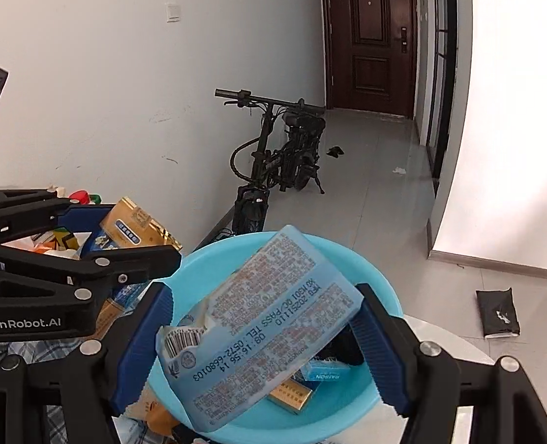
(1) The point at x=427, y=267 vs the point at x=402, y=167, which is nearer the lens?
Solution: point at x=427, y=267
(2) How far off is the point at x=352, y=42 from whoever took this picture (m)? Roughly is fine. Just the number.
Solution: 3.3
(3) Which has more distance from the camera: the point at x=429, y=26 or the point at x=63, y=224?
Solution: point at x=429, y=26
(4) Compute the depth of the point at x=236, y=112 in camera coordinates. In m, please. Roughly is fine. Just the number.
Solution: 1.8
